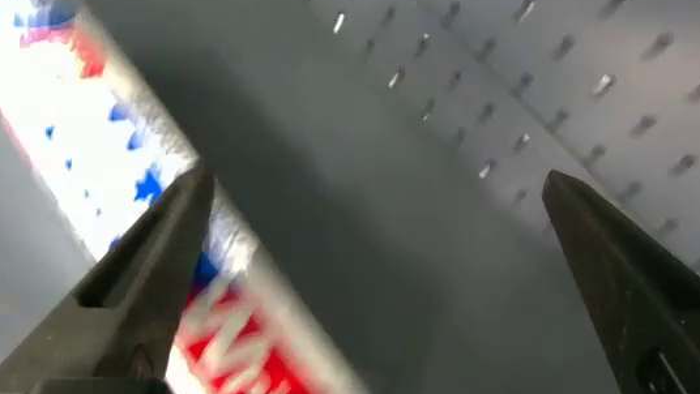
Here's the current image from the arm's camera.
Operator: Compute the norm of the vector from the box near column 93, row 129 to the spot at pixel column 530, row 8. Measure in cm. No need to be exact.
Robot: 18 centimeters
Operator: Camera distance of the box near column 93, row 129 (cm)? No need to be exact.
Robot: 13 centimeters
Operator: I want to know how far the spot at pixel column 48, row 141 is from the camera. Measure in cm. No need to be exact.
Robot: 13 centimeters
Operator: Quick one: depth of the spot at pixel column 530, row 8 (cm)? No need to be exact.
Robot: 19 centimeters
